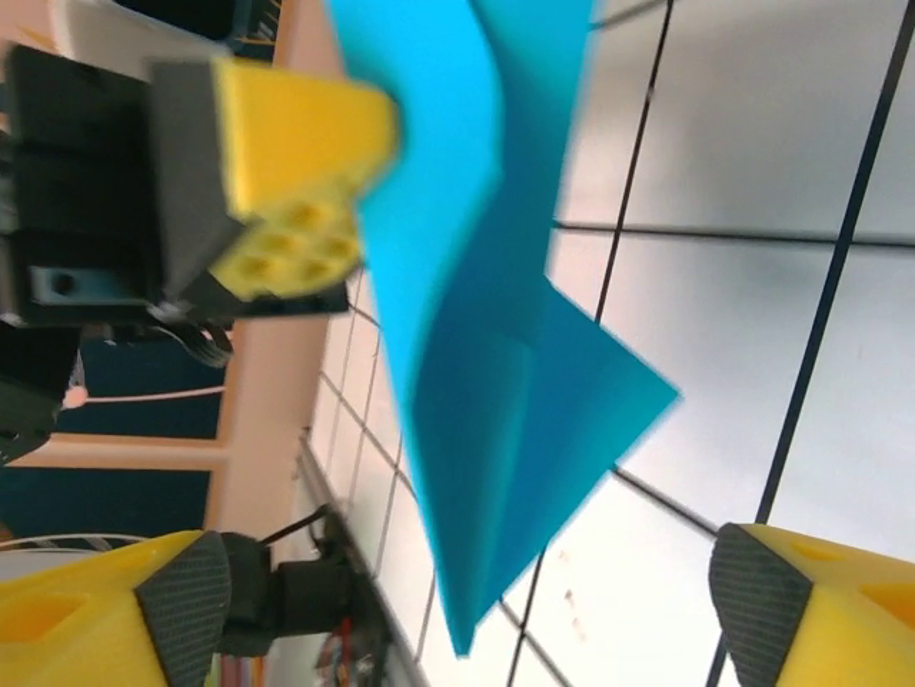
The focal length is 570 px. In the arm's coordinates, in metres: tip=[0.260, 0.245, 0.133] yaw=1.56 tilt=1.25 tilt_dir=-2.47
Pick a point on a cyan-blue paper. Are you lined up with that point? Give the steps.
Cyan-blue paper: at (522, 401)
Going straight down, the gripper lands at: (889, 552)
Error right in the picture ≈ -0.010 m
Error up in the picture ≈ 0.032 m
Picture right, in the arm's axes = (cos(yaw), sin(yaw)) = (cos(1.56), sin(1.56)) = (0.011, 1.000)
Picture up, in the arm's axes = (-sin(yaw), cos(yaw)) = (-1.000, 0.011)
Move = error right × picture right + error up × picture up = -0.010 × (0.011, 1.000) + 0.032 × (-1.000, 0.011) = (-0.032, -0.010) m
New position = tip + move = (0.260, 0.245) + (-0.032, -0.010) = (0.228, 0.235) m
Length of the move = √((-0.032)² + (-0.010)²) = 0.034 m
Lined up (within 0.02 m)? 0.034 ≥ 0.02, so no
